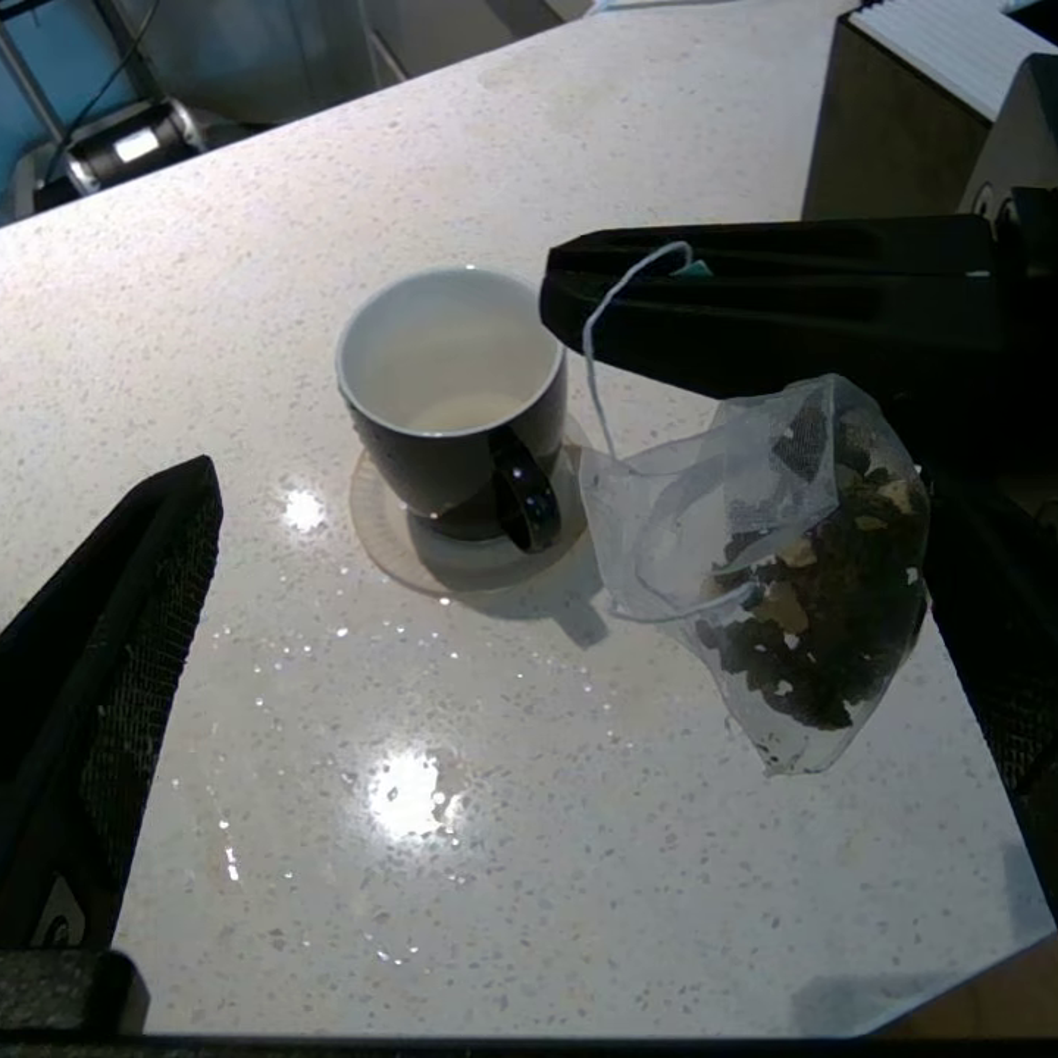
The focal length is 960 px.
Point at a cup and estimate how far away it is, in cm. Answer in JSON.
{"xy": [450, 357], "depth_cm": 40.4}
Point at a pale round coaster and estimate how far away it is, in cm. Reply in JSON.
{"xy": [437, 563], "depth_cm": 43.3}
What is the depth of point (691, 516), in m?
0.129
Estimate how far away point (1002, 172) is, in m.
0.181
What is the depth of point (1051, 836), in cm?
9.3
